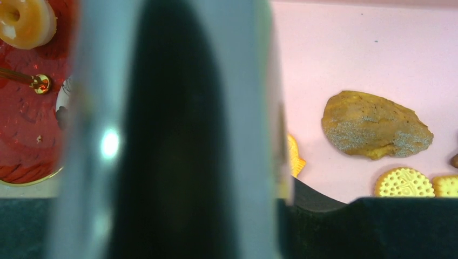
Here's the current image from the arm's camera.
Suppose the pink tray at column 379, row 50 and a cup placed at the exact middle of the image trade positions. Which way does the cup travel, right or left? right
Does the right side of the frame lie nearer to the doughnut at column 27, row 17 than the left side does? no
